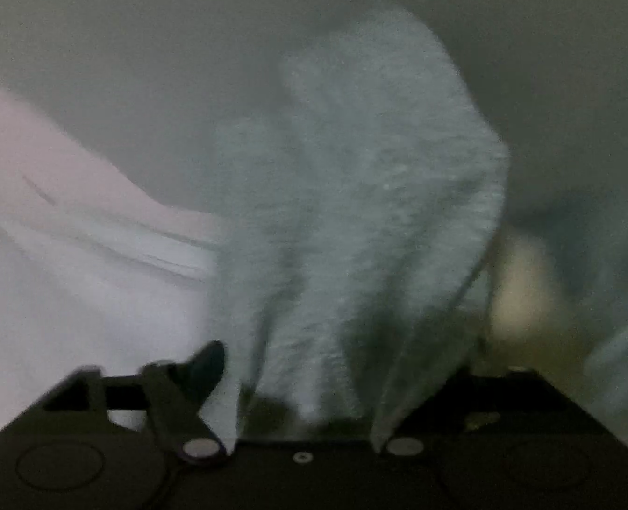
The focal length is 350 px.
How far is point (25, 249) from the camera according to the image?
54.8cm

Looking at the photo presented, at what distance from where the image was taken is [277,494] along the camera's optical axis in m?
0.044

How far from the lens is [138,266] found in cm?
60.8

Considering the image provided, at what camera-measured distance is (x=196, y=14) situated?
0.181 meters

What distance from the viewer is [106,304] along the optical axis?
0.580 meters

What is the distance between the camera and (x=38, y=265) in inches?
21.77

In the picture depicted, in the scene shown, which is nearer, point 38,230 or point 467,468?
point 467,468

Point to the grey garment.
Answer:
[369, 199]

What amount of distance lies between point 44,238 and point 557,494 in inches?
30.86

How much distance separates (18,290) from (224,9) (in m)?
0.699

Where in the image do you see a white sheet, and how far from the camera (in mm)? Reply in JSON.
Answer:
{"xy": [42, 288], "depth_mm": 548}

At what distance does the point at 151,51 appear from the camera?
21.6 cm

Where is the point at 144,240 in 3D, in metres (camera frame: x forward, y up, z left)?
(0.598, 0.028, 0.317)

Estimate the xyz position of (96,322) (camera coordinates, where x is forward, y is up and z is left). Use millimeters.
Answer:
(566, -130, 418)

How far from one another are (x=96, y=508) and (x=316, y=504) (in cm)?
3.4

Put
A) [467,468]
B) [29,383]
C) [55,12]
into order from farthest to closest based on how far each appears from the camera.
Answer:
[29,383] → [55,12] → [467,468]

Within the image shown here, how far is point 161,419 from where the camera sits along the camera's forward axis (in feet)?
0.206

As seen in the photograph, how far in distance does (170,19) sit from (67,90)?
0.173 metres

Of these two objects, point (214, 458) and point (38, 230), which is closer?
point (214, 458)
